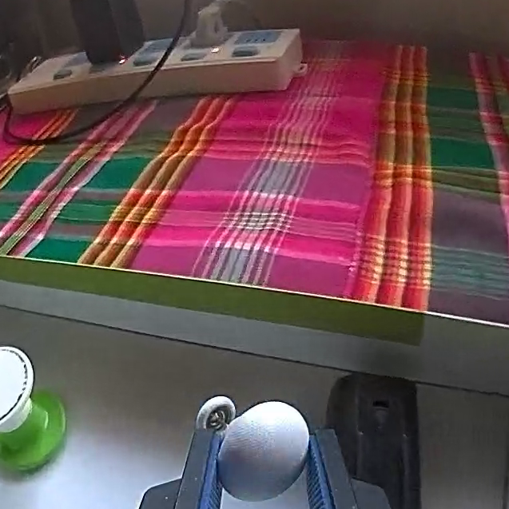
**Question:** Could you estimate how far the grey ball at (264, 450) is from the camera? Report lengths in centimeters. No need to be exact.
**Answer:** about 11 cm

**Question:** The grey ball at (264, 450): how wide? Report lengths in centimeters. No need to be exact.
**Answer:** about 2 cm

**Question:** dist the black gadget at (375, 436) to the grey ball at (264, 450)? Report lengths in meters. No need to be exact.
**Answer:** about 0.04 m

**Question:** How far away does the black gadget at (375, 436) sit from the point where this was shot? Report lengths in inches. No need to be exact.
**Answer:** about 5 in

